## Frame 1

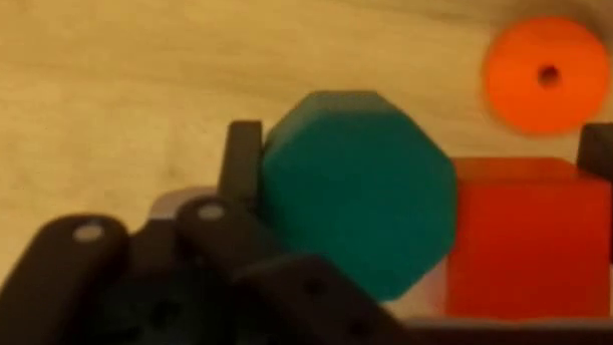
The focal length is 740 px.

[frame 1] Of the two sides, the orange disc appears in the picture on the right.
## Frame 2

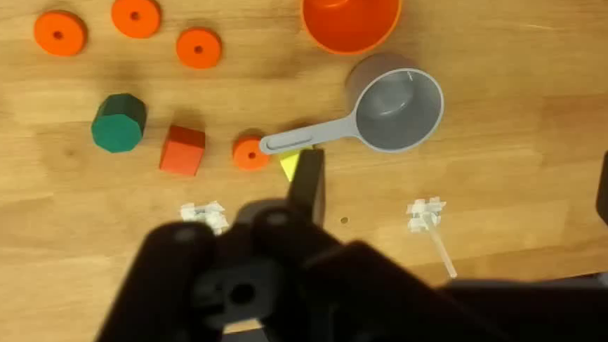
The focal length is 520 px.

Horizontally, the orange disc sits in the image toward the left.
